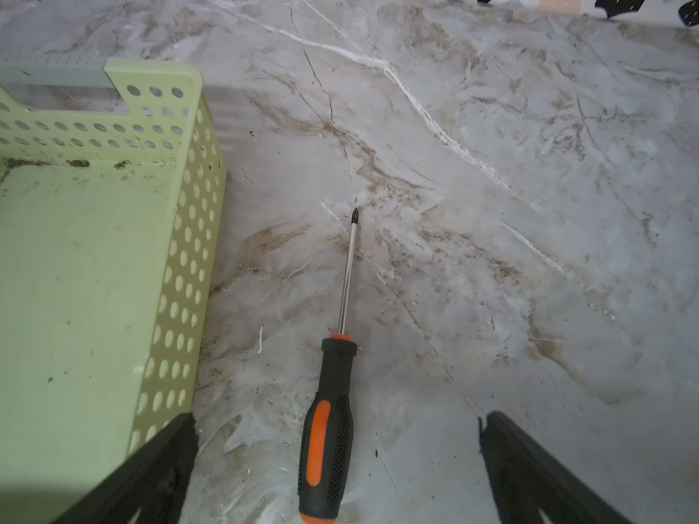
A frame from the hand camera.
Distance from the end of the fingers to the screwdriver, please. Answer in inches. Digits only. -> 3.5
